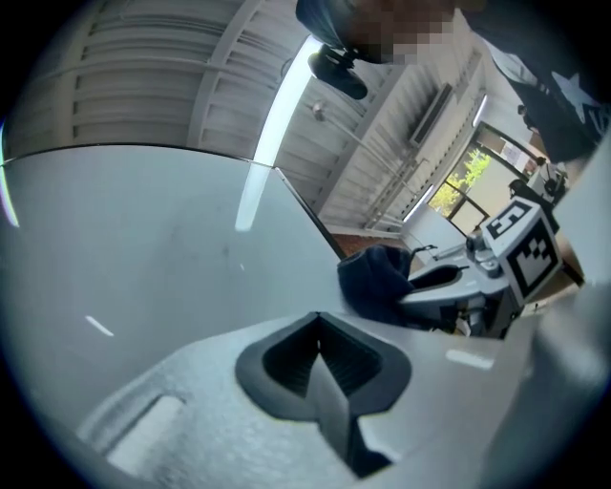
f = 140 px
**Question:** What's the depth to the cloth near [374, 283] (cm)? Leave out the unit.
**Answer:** 15

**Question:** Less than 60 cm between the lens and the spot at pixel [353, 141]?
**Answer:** no

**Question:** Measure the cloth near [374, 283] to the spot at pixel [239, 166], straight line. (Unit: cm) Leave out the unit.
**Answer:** 38

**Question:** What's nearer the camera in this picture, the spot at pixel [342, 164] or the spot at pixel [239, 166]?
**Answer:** spot at pixel [239, 166]

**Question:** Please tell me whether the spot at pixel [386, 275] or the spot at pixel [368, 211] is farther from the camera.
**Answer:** spot at pixel [368, 211]

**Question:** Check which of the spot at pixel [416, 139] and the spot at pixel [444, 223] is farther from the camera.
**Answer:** spot at pixel [444, 223]

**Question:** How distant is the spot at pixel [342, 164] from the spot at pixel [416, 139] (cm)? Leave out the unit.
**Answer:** 134

